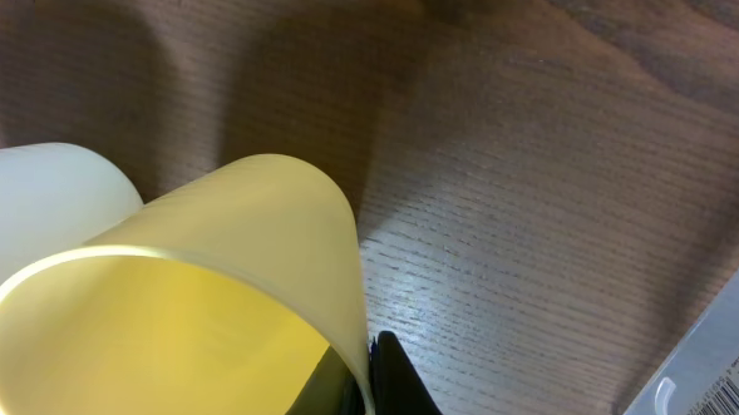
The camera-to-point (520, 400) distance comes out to 17.8 cm.
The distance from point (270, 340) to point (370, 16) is 10.5 cm.
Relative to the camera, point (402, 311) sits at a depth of 16.5 cm.
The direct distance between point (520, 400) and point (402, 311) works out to 6.8 cm.
